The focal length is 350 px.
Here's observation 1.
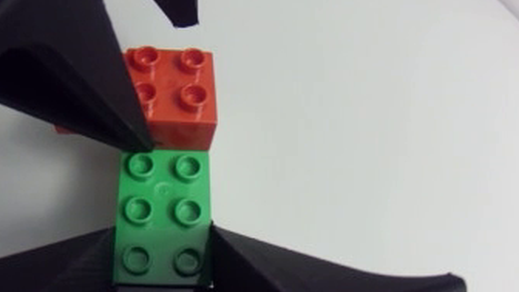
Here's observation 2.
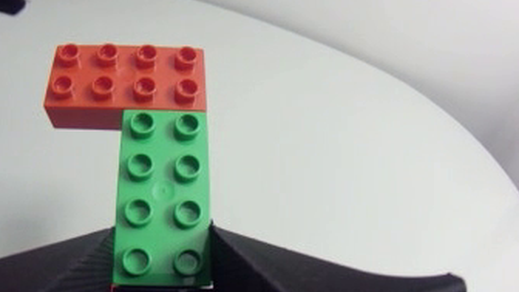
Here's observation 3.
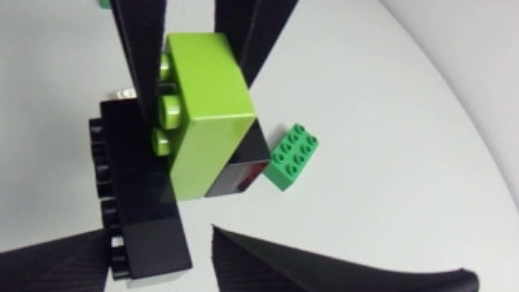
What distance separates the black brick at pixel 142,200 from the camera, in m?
0.099
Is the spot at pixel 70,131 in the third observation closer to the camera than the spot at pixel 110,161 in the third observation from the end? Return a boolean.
False
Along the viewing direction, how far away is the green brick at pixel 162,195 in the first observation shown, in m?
0.118
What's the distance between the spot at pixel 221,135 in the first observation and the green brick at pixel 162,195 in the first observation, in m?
0.084
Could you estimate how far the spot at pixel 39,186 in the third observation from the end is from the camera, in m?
0.153
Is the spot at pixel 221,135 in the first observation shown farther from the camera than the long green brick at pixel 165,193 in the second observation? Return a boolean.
True
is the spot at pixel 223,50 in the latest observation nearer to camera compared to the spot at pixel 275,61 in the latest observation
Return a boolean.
True
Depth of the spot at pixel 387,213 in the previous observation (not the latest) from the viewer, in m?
0.409
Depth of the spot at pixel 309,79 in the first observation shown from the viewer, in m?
0.239
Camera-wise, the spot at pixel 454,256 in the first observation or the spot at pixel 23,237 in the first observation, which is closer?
spot at pixel 23,237 in the first observation
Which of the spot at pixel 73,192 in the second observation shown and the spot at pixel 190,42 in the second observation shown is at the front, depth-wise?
spot at pixel 73,192 in the second observation shown
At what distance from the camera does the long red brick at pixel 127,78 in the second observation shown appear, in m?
0.133
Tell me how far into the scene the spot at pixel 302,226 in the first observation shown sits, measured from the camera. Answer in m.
0.185
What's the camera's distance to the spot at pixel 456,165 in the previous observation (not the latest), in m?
0.547
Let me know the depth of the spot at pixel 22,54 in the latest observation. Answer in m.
0.269
